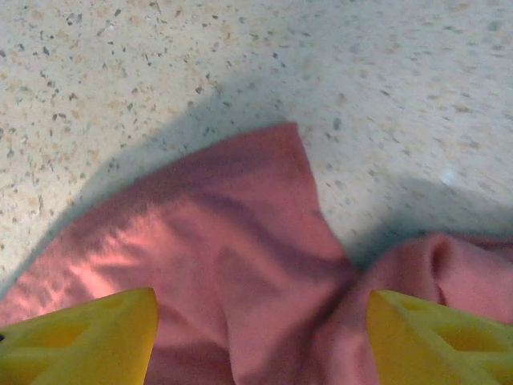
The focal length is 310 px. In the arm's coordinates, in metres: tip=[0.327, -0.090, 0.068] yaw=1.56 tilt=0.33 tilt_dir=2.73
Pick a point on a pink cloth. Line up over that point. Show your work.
Pink cloth: at (262, 296)
Where the gripper would land: (247, 250)
Error right in the picture ≈ 0.006 m
Error up in the picture ≈ -0.022 m
Picture right, in the arm's axes = (cos(yaw), sin(yaw)) = (cos(1.56), sin(1.56)) = (0.011, 1.000)
Picture up, in the arm's axes = (-sin(yaw), cos(yaw)) = (-1.000, 0.011)
Move = error right × picture right + error up × picture up = 0.006 × (0.011, 1.000) + (-0.022) × (-1.000, 0.011) = (0.022, 0.006) m
Target = tip + move = (0.327, -0.090) + (0.022, 0.006) = (0.349, -0.084) m
Length of the move = √(0.022² + 0.006²) = 0.023 m
Lined up before moving (within 0.02 m)? 0.023 ≥ 0.02, so no
